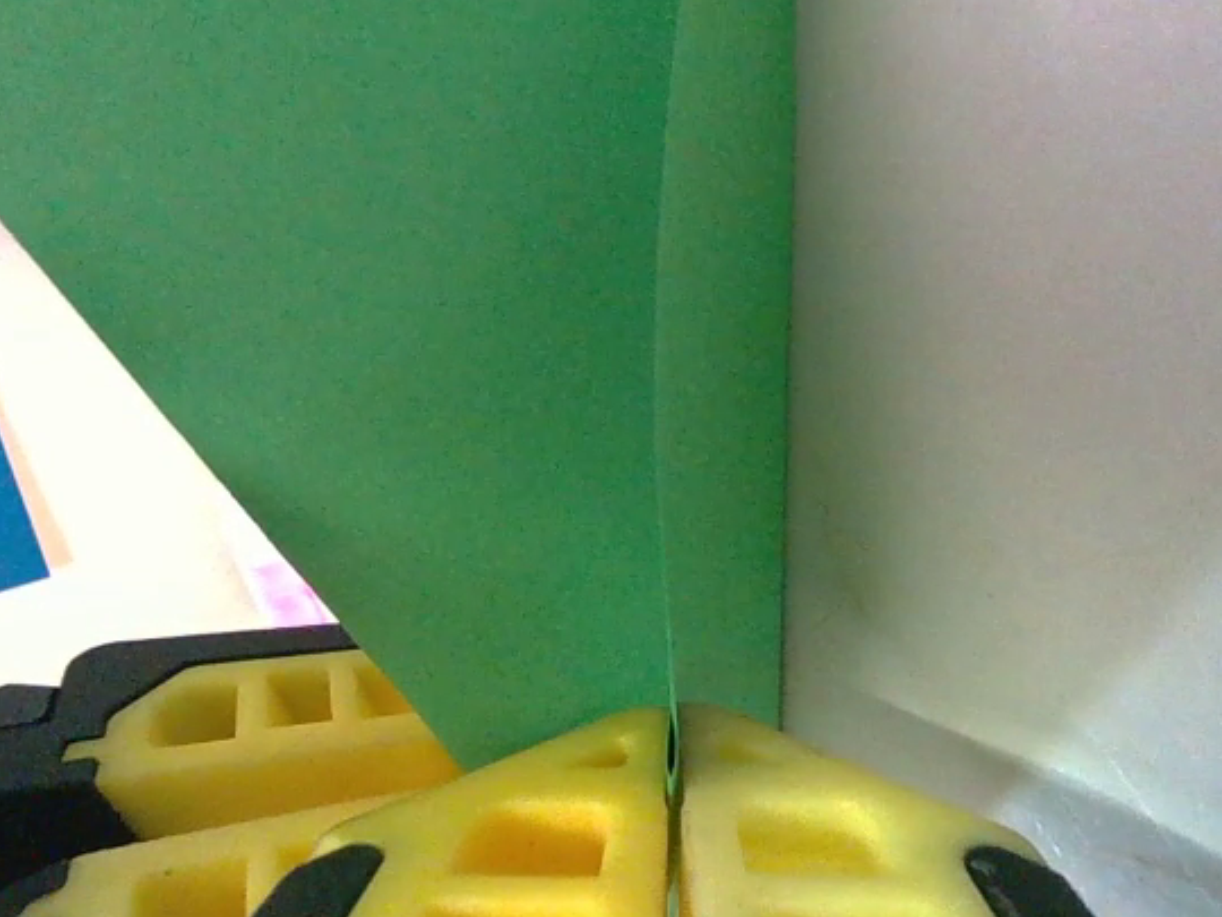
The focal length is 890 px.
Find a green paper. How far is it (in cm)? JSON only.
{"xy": [406, 182], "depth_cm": 8.6}
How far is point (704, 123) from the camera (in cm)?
8.5
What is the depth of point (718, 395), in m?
0.095
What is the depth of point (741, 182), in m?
0.088
